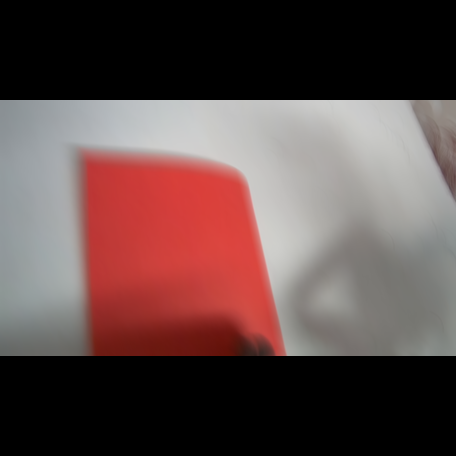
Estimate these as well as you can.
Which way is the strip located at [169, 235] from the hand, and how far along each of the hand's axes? 3.5 cm to the left, 3.7 cm up and 2.1 cm forward.
